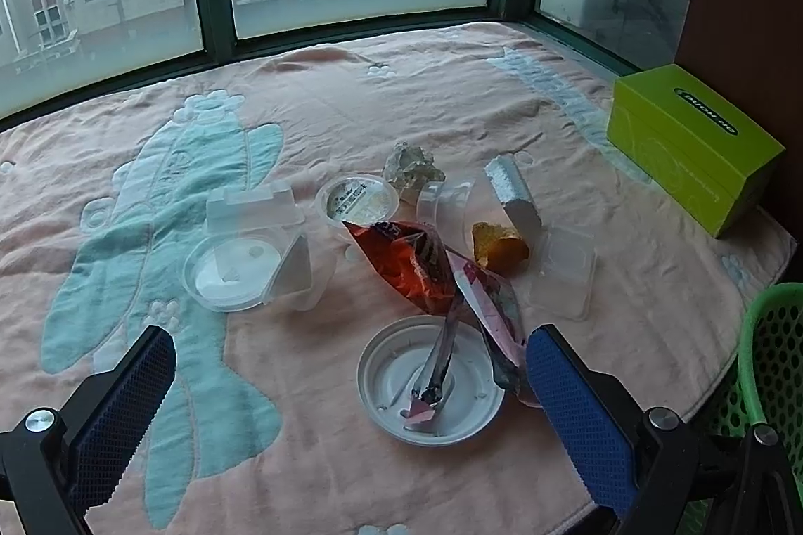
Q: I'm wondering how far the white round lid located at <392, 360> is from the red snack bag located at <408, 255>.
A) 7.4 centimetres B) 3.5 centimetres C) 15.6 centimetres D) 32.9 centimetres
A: A) 7.4 centimetres
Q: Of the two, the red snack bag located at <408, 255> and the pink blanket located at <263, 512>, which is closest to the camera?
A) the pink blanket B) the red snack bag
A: A) the pink blanket
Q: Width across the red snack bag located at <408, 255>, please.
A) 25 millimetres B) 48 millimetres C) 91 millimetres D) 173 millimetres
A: B) 48 millimetres
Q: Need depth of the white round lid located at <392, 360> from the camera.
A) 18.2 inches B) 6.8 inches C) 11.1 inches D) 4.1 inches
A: C) 11.1 inches
